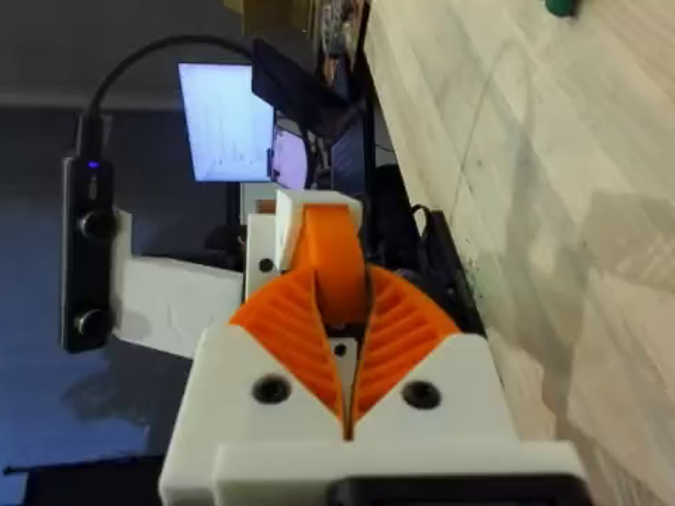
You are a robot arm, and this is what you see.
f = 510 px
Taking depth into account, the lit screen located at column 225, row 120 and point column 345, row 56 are 73 cm apart.
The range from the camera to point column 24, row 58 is 191 cm.
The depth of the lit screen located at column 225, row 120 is 164 cm.
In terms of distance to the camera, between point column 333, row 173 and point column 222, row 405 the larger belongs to point column 333, row 173.
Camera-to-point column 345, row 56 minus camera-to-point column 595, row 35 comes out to 73 cm.
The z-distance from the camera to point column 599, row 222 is 29 cm.
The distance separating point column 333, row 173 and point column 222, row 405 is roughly 90 cm.
